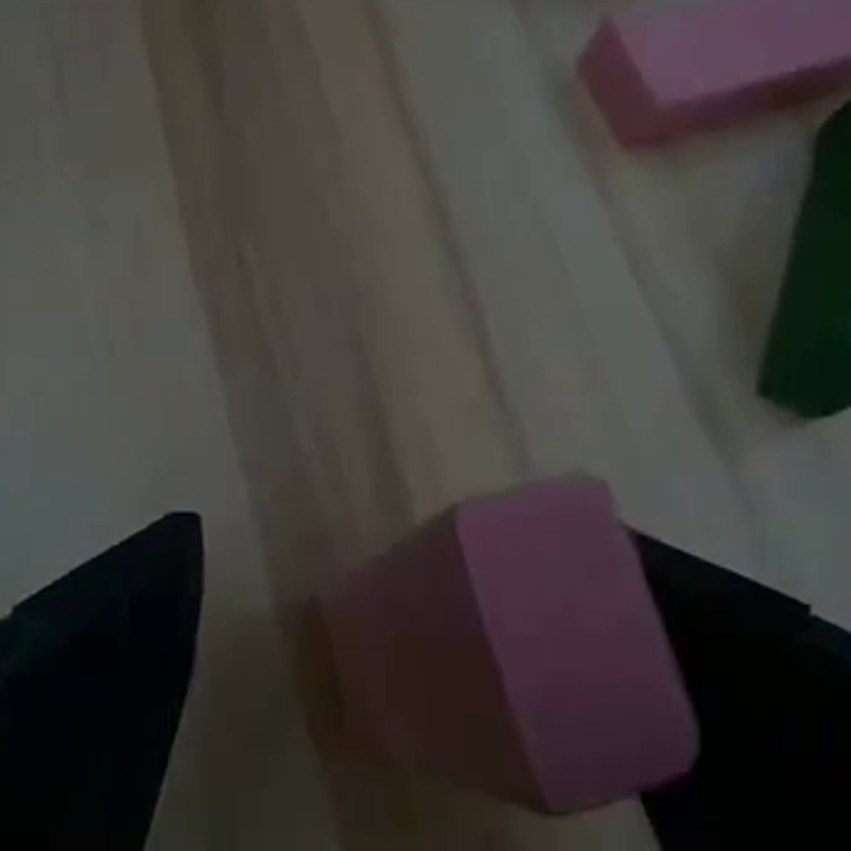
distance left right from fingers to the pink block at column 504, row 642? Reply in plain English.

It comes to 0.2 inches right.

